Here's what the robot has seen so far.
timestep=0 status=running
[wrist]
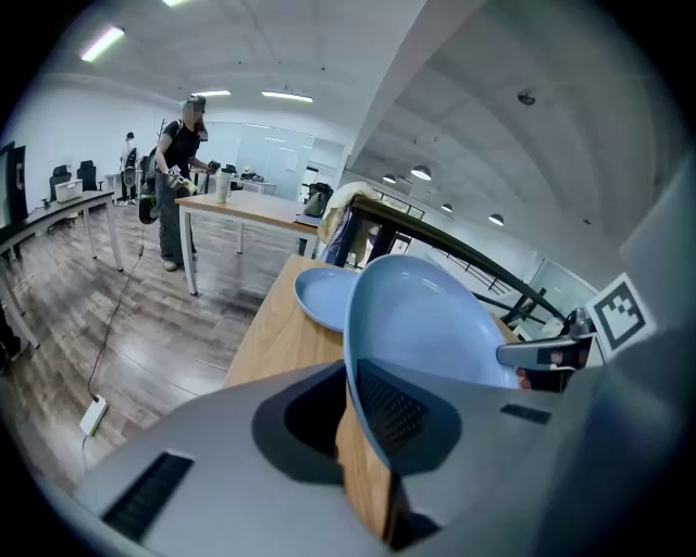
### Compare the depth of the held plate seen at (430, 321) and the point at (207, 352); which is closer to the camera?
The held plate seen at (430, 321).

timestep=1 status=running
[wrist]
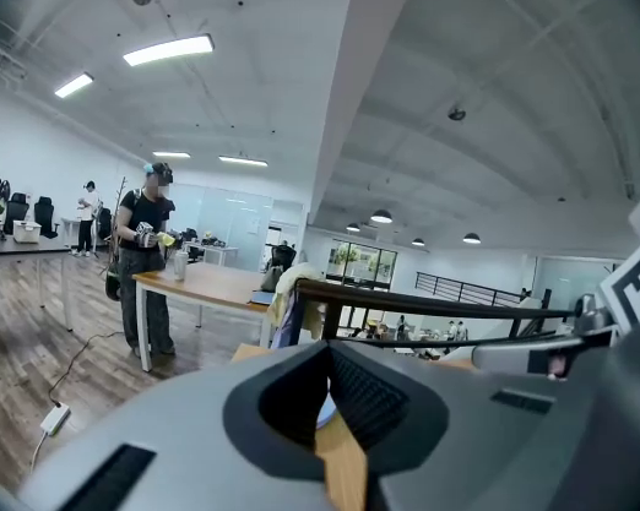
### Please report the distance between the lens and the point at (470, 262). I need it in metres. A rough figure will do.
Depth: 5.3 m.

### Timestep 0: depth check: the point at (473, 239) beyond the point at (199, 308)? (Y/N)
Y.

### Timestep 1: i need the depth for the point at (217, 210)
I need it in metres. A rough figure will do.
The point at (217, 210) sits about 4.5 m away.

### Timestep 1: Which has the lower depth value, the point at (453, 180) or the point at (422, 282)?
Closer: the point at (453, 180)

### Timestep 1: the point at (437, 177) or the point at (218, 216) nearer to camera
The point at (437, 177) is closer to the camera.

